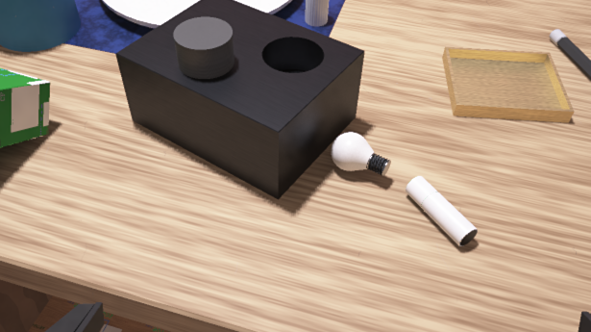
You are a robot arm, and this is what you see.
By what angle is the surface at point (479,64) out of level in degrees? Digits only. 0
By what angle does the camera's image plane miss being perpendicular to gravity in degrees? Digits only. 44
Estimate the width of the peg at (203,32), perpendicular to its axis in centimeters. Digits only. 4
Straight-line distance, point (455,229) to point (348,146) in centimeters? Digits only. 8
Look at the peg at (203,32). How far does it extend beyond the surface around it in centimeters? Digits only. 2
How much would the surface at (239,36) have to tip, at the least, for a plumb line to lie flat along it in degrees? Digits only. 90
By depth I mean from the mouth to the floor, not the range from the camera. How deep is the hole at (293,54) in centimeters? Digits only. 3
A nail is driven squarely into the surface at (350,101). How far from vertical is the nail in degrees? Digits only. 90
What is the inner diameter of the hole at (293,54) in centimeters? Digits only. 4
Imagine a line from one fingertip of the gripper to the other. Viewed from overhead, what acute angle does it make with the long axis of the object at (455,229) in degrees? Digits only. 58
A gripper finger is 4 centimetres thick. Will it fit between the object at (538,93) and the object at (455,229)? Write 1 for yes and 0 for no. 1
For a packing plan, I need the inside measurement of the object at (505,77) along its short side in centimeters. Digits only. 7
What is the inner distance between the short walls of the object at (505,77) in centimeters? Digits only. 8
